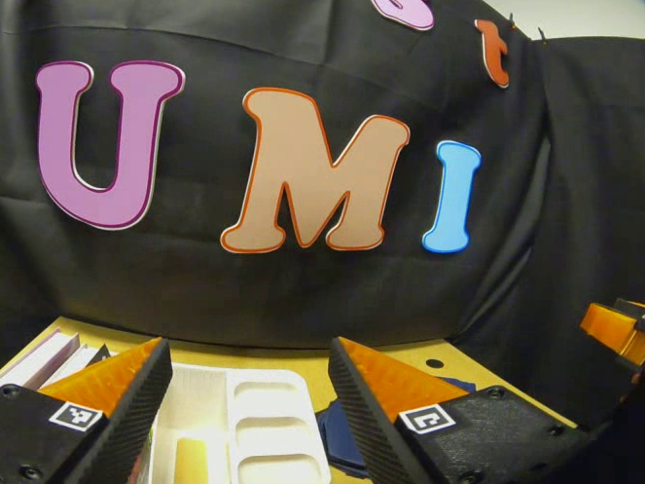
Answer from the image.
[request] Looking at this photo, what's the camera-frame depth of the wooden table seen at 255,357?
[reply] approximately 670 mm
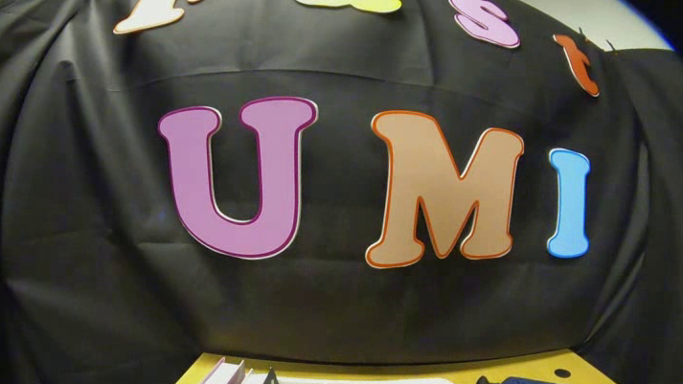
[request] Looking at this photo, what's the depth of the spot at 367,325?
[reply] approximately 579 mm
